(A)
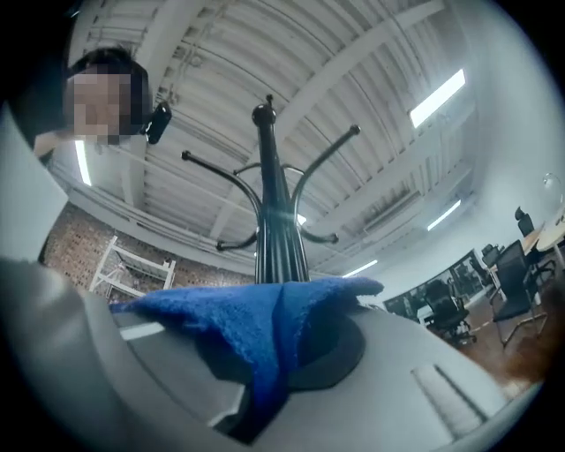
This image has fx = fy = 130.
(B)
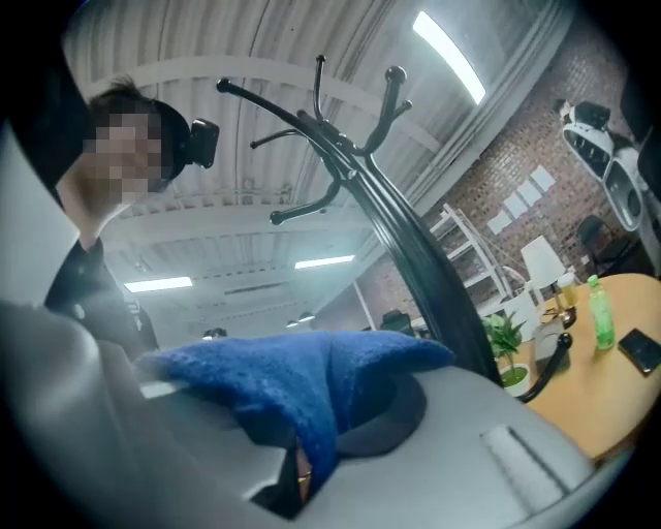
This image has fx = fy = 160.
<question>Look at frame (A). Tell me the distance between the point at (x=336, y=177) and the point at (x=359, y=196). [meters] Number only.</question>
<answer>0.57</answer>
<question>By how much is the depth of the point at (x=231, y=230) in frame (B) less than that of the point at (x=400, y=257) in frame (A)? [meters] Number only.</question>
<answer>1.67</answer>
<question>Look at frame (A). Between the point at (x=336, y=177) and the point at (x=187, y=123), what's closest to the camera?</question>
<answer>point at (x=187, y=123)</answer>
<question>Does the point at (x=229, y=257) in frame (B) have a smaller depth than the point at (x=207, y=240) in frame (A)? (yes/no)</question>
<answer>No.</answer>
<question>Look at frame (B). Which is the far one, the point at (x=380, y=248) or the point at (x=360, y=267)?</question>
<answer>point at (x=360, y=267)</answer>
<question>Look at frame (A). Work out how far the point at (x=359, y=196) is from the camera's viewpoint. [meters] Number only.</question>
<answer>2.12</answer>
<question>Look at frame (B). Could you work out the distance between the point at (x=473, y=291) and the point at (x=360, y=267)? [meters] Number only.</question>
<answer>2.73</answer>
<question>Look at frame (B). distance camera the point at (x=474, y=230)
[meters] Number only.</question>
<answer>1.82</answer>
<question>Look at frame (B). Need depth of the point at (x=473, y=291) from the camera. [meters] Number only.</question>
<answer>1.96</answer>
